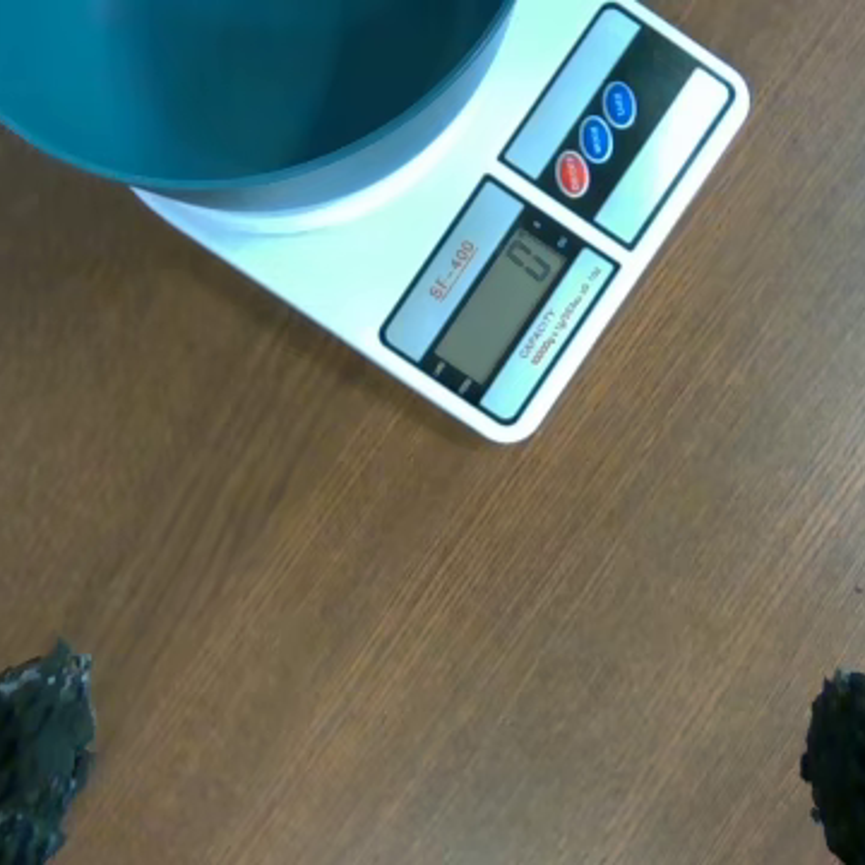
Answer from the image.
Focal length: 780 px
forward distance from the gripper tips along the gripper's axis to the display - 8 inches
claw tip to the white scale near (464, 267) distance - 8 inches
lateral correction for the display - right
